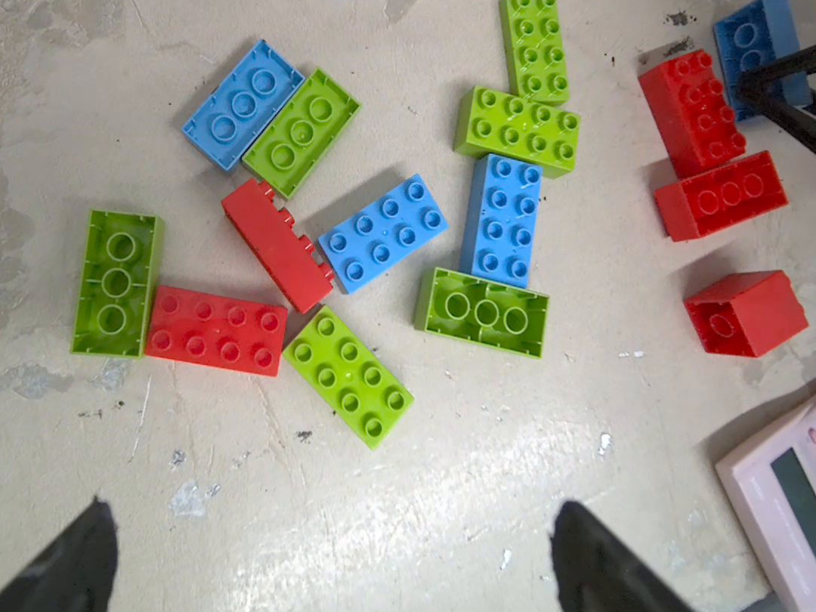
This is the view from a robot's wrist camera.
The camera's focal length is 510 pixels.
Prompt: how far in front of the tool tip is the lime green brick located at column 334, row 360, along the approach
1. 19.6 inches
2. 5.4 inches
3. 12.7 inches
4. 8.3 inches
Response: 2

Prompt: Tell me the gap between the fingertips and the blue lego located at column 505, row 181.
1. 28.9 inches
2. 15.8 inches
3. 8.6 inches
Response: 3

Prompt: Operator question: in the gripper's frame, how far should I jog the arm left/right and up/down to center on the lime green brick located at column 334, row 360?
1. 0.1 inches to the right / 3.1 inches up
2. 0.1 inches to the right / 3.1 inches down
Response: 2

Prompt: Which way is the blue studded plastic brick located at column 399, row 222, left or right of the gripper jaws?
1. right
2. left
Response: 1

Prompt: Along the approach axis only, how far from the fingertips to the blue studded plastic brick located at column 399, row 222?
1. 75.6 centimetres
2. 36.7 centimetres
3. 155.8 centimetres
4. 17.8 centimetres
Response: 4

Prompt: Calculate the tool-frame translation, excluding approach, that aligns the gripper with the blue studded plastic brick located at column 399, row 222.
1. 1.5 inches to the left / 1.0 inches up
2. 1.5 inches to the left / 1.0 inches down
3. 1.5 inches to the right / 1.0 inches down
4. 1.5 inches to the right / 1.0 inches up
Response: 3

